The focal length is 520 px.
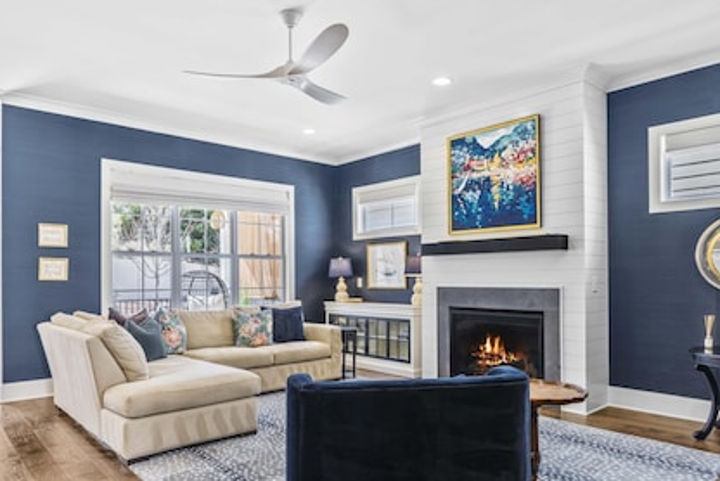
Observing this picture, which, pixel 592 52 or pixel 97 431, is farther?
pixel 592 52

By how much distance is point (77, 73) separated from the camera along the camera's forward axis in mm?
4439

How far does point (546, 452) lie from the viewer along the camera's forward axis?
333 centimetres

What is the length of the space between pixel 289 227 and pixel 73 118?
278cm

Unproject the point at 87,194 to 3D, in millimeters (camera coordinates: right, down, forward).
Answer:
(-2759, -451, 5283)

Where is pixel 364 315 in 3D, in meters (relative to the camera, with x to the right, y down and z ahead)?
(0.05, 0.96, 6.47)

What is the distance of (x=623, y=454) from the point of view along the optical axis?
3.26 meters

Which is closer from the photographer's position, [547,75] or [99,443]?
[99,443]

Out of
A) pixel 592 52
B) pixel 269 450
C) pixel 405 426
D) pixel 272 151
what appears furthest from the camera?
pixel 272 151

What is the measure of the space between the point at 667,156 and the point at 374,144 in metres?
3.43

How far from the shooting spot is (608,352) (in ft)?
14.9

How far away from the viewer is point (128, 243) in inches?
226

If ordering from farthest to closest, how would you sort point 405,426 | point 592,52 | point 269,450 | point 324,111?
point 324,111
point 592,52
point 269,450
point 405,426

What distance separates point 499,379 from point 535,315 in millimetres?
3238

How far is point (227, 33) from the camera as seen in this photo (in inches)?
147

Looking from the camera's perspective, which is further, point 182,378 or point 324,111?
point 324,111

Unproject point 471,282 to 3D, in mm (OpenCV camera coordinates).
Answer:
(1104, 431, 5139)

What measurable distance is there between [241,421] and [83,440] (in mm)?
1145

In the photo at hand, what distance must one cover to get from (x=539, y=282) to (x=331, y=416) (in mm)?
3512

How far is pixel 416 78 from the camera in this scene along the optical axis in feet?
15.3

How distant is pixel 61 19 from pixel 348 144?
377 cm

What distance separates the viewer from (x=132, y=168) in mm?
5613

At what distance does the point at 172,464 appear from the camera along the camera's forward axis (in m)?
3.13
